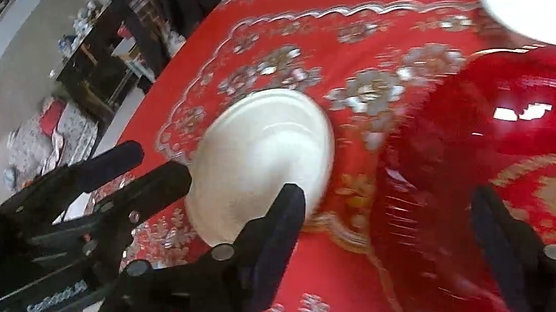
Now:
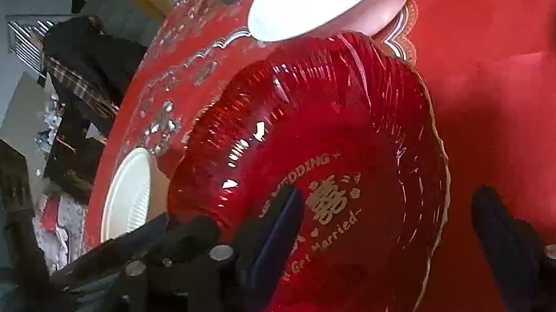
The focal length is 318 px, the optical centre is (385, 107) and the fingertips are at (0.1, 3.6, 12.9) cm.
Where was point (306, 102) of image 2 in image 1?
out of view
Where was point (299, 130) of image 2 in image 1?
[542, 129]
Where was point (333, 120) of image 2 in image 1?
out of view
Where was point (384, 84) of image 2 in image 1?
out of view
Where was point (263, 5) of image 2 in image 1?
out of view
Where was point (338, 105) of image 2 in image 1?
out of view
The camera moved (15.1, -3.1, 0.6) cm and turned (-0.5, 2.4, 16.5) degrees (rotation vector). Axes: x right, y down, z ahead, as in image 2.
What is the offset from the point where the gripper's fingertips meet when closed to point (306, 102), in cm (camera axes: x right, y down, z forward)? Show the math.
Same point in image 1: out of view, so can't triangulate
Depth ≈ 18.5 cm
Right of the camera = (x − centre x) × depth / focal length = (306 − 385) × 18.5 / 318 = -4.6 cm
Down from the camera = (y − centre y) × depth / focal length = (102 − 107) × 18.5 / 318 = -0.3 cm
From the fingertips = (right, down, depth) − fingertips = (-4.6, -0.3, 18.5) − (0.1, 3.6, 12.9) = (-4.7, -3.9, 5.6) cm
Between the fingers? no
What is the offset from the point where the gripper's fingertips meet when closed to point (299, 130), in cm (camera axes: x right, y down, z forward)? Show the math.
Same point in image 1: (542, 129)
Lens distortion: too large to triangulate
Depth ≈ 19.2 cm
Right of the camera ≈ -5.4 cm
Down from the camera ≈ 1.4 cm
From the fingertips = (right, down, depth) − fingertips = (-5.4, 1.4, 19.2) − (0.1, 3.6, 12.9) = (-5.5, -2.2, 6.3) cm
Between the fingers? no
